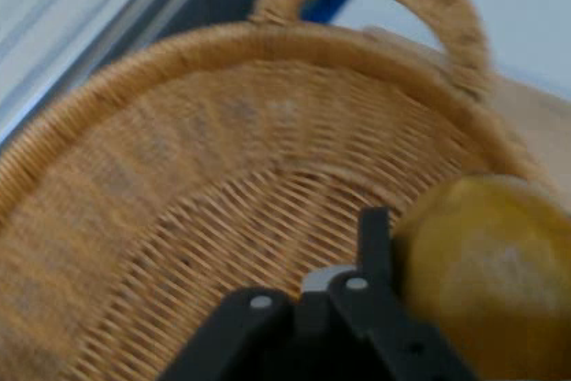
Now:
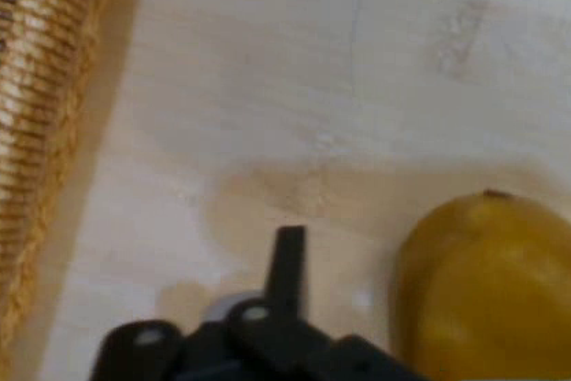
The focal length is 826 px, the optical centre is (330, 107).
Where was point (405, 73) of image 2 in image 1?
out of view
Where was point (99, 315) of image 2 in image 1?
out of view
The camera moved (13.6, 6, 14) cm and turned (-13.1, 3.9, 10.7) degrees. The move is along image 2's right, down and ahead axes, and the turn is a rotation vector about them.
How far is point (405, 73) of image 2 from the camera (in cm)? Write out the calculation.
Same point in image 1: out of view, so can't triangulate
Depth ~ 23.5 cm
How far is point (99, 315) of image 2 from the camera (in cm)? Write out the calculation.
Same point in image 1: out of view, so can't triangulate
Depth ~ 23.8 cm
